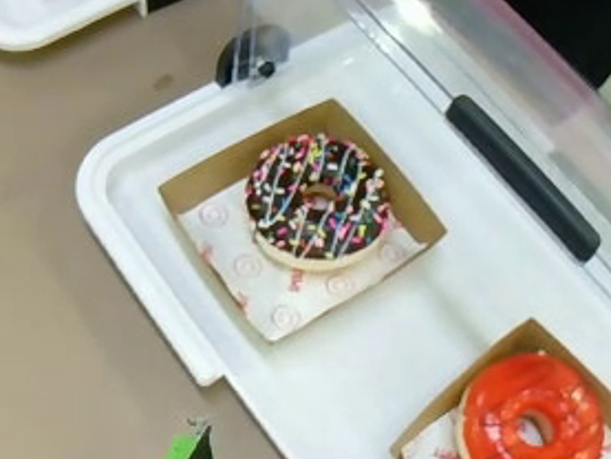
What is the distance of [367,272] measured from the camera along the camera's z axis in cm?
52.0

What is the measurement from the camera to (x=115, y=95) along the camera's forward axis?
577 millimetres

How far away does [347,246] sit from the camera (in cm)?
49.8

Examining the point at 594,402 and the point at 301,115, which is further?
the point at 301,115

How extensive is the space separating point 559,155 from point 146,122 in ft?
0.974

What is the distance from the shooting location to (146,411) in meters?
0.472

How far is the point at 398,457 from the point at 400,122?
0.251 m

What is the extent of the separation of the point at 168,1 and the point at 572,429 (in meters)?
0.437

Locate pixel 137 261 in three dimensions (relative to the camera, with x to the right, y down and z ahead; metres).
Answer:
(-0.105, 0.020, 0.491)

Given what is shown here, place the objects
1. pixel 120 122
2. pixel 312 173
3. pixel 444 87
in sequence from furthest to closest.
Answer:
pixel 120 122 > pixel 312 173 > pixel 444 87

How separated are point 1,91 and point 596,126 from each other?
430 millimetres

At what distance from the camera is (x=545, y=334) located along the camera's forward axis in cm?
47.6

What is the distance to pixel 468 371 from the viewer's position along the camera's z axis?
1.528ft

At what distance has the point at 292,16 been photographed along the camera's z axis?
514 mm

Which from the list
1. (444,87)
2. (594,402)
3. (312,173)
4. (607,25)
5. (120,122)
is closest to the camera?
(444,87)

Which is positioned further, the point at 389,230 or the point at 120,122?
the point at 120,122

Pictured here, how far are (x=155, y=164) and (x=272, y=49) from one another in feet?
0.364

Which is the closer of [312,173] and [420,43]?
[420,43]

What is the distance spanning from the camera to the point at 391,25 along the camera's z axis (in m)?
0.380

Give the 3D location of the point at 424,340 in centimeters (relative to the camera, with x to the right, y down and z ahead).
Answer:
(7.5, 7.1, 50.2)

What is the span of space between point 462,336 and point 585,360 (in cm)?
8.7

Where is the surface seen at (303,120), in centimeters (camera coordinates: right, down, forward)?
(-0.2, -7.5, 54.6)

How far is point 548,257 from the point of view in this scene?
539 mm
